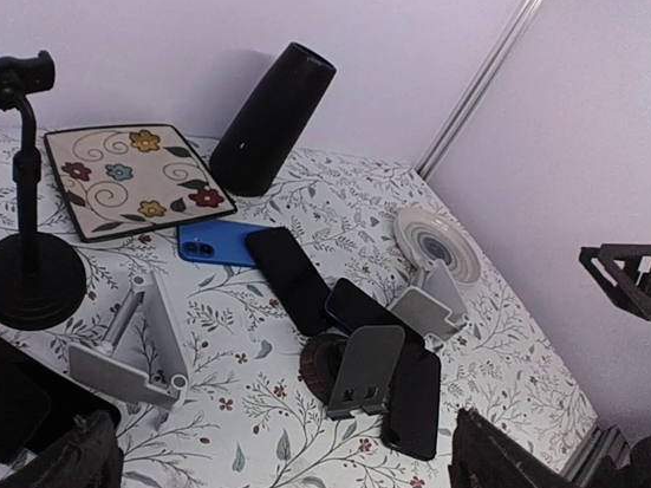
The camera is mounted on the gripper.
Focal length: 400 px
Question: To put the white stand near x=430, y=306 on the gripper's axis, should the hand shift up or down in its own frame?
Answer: Down

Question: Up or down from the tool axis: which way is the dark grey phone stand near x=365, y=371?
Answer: Down

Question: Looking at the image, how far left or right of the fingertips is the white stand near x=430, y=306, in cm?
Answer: 18.1 cm right

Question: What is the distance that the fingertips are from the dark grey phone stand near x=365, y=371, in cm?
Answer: Approximately 29.9 cm

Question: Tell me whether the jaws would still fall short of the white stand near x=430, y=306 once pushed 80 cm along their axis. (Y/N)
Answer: N

